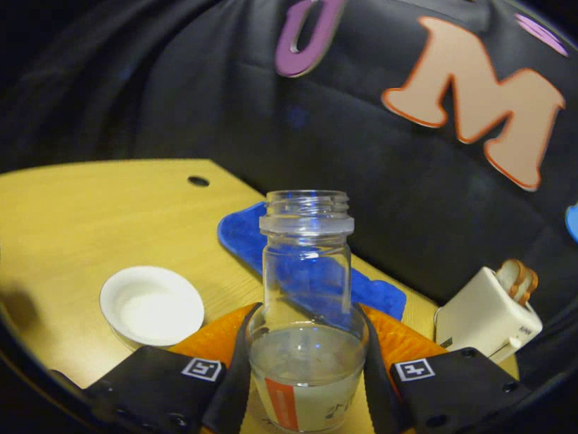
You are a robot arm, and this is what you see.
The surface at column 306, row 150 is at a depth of 19 in.
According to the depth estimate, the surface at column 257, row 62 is 17 in from the camera.
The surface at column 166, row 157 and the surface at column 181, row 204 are 11 in apart.
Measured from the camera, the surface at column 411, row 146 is 14 in away.
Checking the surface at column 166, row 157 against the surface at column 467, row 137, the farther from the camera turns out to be the surface at column 166, row 157.
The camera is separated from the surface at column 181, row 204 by 16 in.
